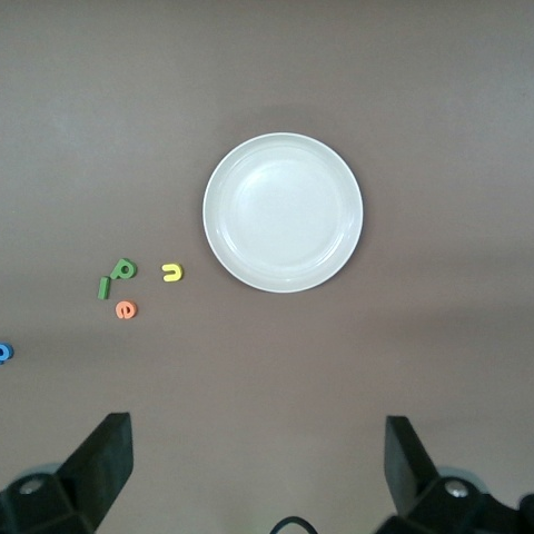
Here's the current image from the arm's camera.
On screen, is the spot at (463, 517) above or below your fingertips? Below.
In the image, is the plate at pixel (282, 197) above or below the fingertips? Above.
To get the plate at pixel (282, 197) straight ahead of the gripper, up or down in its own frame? Up.
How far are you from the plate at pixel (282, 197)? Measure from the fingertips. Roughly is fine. 42 cm.
